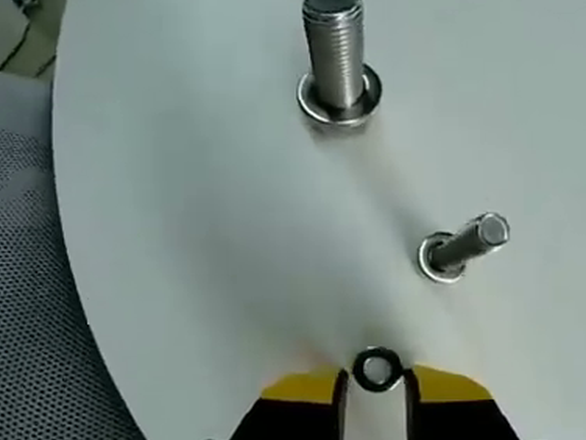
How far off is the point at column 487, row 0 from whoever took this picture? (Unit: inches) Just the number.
6.0

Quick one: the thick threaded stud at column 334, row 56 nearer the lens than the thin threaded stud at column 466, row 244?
no

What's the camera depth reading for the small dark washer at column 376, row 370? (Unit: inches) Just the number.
4.7

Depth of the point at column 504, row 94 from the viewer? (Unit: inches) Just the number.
5.3

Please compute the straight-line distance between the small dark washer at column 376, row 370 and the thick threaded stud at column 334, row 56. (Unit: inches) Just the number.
4.7

